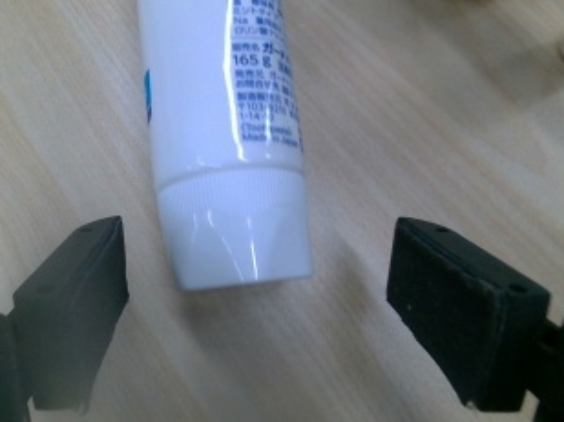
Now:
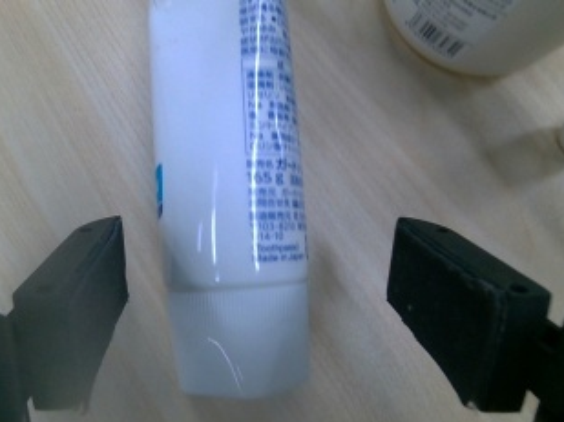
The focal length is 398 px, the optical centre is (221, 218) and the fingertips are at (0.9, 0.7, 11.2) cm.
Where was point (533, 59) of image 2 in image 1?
out of view
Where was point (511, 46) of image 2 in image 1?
out of view
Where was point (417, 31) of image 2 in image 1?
out of view
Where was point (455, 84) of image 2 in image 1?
[448, 8]
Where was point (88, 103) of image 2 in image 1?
[79, 44]
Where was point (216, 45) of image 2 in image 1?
out of view
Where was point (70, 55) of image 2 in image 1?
[61, 2]
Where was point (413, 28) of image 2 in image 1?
out of view
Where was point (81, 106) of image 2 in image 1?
[72, 48]
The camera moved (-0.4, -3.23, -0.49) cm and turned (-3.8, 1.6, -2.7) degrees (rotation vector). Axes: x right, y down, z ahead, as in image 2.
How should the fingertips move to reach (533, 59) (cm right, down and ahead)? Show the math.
In image 1: out of view, so can't triangulate
Depth ~ 12.9 cm
Right of the camera = (x - centre x) * depth / focal length = (533 - 221) * 12.9 / 398 = 10.1 cm
Down from the camera = (y - centre y) * depth / focal length = (59 - 218) * 12.9 / 398 = -5.2 cm
Offset = (right, down, depth) - fingertips = (10.1, -5.2, 12.9) - (0.9, 0.7, 11.2) = (9.2, -5.9, 1.7) cm
Is that point where the fingertips would close? no
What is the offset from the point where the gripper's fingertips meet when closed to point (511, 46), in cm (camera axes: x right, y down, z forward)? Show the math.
In image 1: out of view, so can't triangulate
Depth ~ 12.0 cm
Right of the camera = (x - centre x) * depth / focal length = (511 - 221) * 12.0 / 398 = 8.7 cm
Down from the camera = (y - centre y) * depth / focal length = (46 - 218) * 12.0 / 398 = -5.2 cm
Offset = (right, down, depth) - fingertips = (8.7, -5.2, 12.0) - (0.9, 0.7, 11.2) = (7.8, -5.9, 0.8) cm
Is that point where the fingertips would close? no
